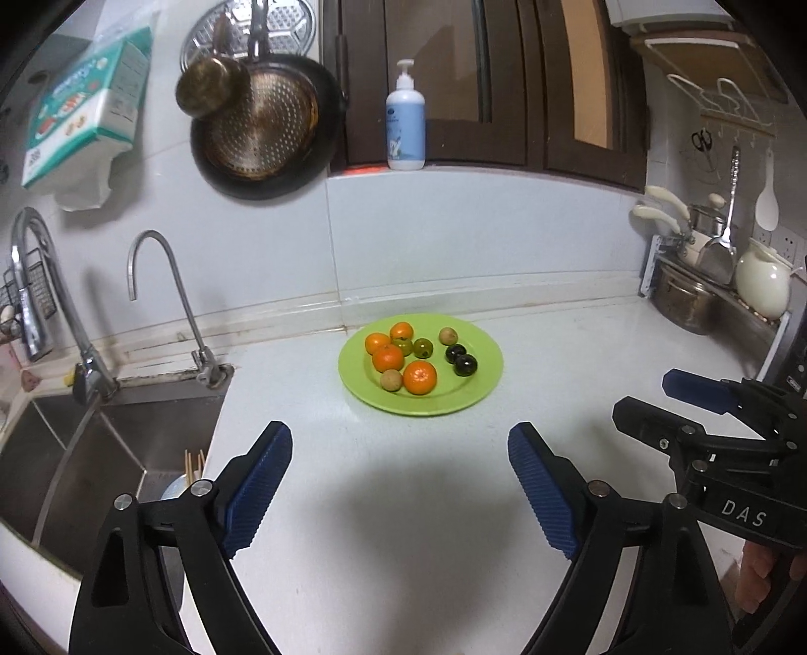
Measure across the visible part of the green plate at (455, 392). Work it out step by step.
Physical size ≈ 21.5 cm
Edge pixels: (338, 364), (503, 364)
Size in the image = 503 - 338 = 165 px
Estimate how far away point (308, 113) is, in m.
0.299
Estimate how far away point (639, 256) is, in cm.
56.4
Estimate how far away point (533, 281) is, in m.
0.543
